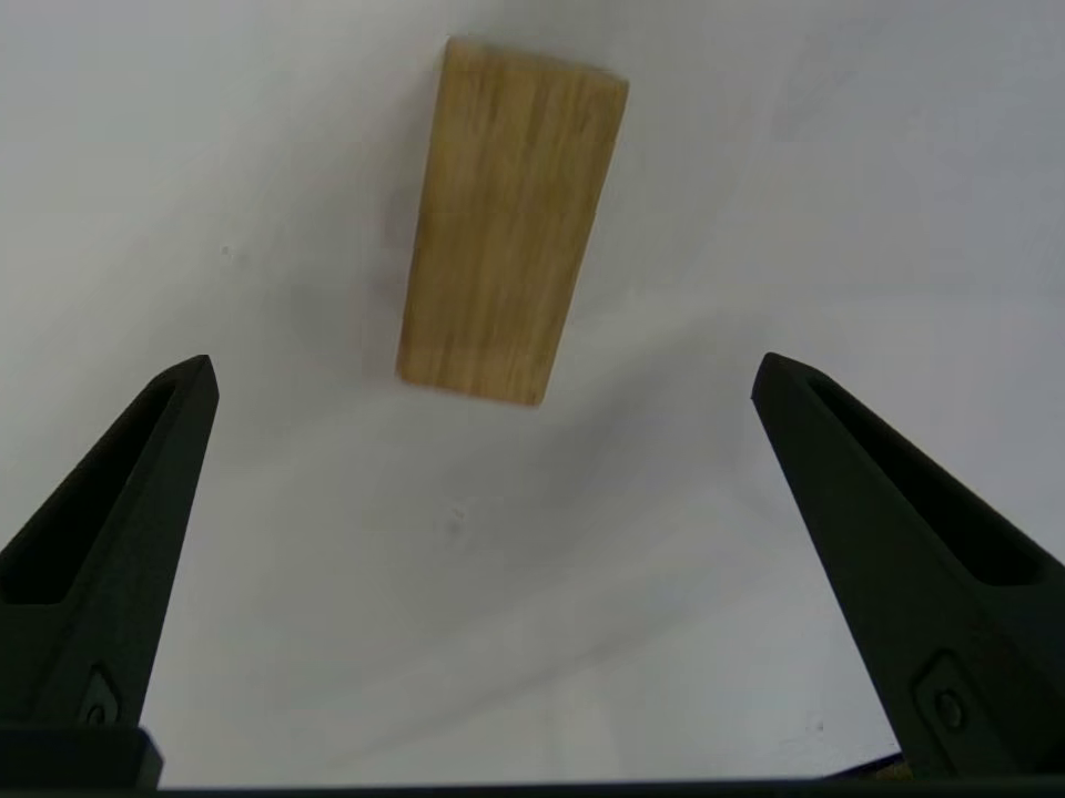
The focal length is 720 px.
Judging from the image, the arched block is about 2 inches long.
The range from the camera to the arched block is 5 inches.
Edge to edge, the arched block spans 1 inch.
